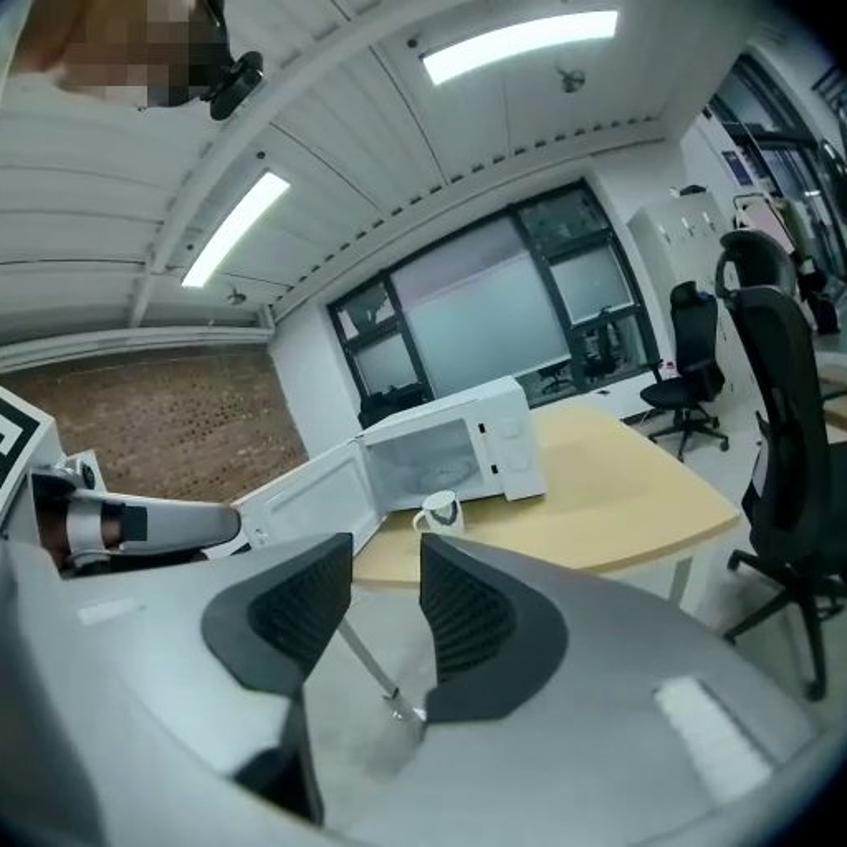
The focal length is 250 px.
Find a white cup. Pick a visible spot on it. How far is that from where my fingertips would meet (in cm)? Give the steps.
Where the fingertips would meet: pixel (374, 535), depth ≈ 10.7 cm
White cup: pixel (442, 510), depth ≈ 47.0 cm
Forward = object depth - fingertip depth = 47.0 - 10.7 = 36.3 cm
Right of the fingertips ≈ 11.1 cm
Down from the fingertips ≈ 13.0 cm
Total distance = √(forward² + right² + down²) = √(36.3² + 11.1² + 13.0²) = 40.1 cm
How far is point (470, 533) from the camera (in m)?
0.49
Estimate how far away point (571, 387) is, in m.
2.33
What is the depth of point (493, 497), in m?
0.58
